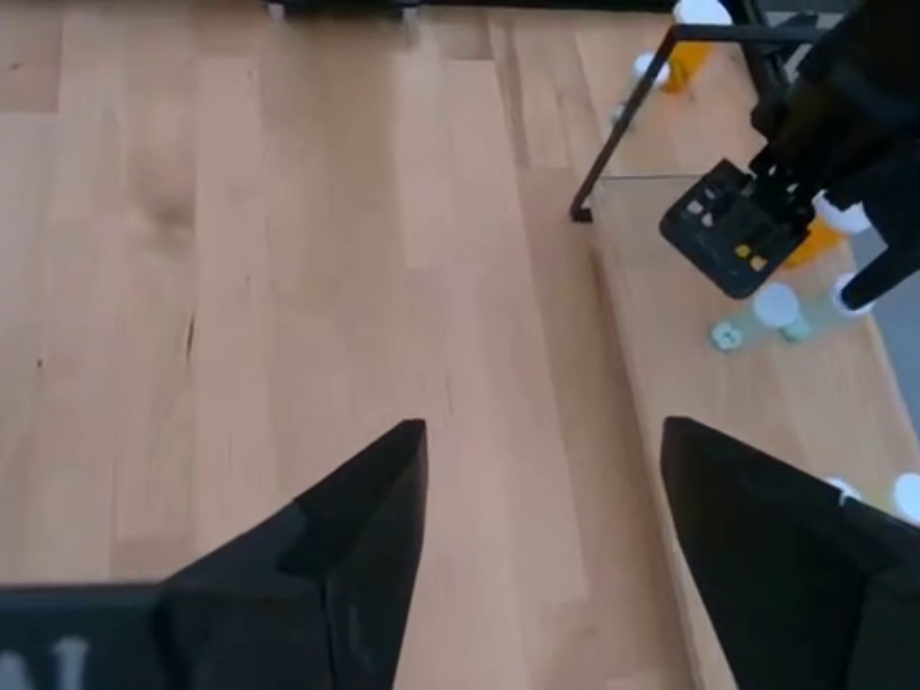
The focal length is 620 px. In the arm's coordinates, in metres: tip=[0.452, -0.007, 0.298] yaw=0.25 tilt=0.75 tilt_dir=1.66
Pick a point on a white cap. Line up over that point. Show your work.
White cap: at (777, 303)
Going straight down, the gripper lands at: (432, 542)
Error right in the picture ~ 0.192 m
Error up in the picture ~ 0.130 m
Picture right, in the arm's axes = (cos(yaw), sin(yaw)) = (cos(0.25), sin(0.25)) = (0.969, 0.247)
Picture up, in the arm's axes = (-sin(yaw), cos(yaw)) = (-0.247, 0.969)
Move = error right * picture right + error up * picture up = 0.192 * (0.969, 0.247) + 0.130 * (-0.247, 0.969) = (0.154, 0.173) m
New position = tip + move = (0.452, -0.007) + (0.154, 0.173) = (0.606, 0.166) m
Distance to move = sqrt(0.154**2 + 0.173**2) = 0.232 m
Lined up before the move (within 0.02 m)? 0.232 >= 0.02, so no
